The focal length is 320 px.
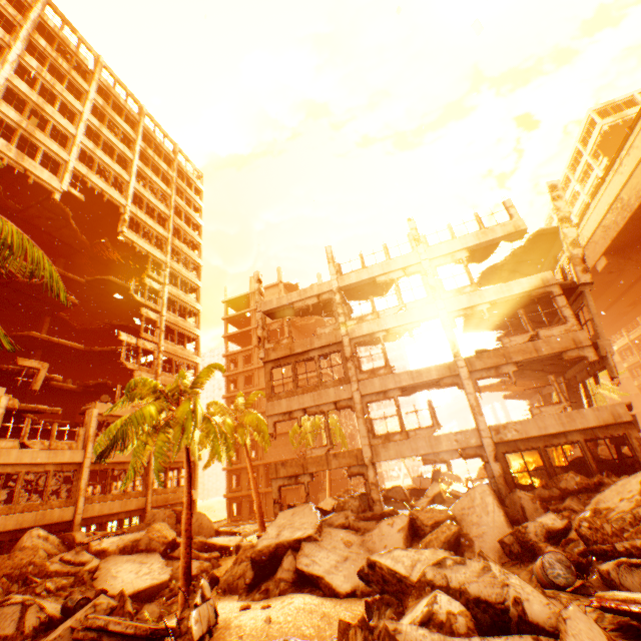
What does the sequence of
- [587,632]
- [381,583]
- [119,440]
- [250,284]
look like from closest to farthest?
[587,632]
[381,583]
[119,440]
[250,284]

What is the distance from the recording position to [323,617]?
26.5 feet

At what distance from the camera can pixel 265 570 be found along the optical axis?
445 inches

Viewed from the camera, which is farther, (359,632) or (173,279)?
(173,279)

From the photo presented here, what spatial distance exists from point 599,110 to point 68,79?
201ft

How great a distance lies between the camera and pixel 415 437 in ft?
46.5

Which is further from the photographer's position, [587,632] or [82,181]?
[82,181]

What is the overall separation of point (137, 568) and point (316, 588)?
31.2 feet

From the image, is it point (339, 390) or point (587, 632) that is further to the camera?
point (339, 390)

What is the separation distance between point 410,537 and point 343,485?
37560mm

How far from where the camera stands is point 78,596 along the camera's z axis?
34.6 ft

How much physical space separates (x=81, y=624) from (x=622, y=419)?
1804 centimetres

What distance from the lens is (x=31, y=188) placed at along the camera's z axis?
26.0 meters

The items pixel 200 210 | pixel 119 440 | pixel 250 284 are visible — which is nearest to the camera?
pixel 119 440

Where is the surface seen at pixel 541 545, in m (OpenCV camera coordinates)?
(5.10, 5.20, 7.41)

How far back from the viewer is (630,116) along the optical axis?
1623 inches

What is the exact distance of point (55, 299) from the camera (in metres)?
24.9

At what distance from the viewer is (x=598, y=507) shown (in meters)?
8.59

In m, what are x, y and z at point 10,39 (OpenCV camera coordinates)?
(-21.81, -19.76, 22.55)

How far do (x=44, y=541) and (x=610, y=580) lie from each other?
846 inches

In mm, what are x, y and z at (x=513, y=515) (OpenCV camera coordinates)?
(6565, 6634, 10914)

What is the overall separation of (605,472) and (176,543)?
19234 millimetres

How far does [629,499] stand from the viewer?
8023mm
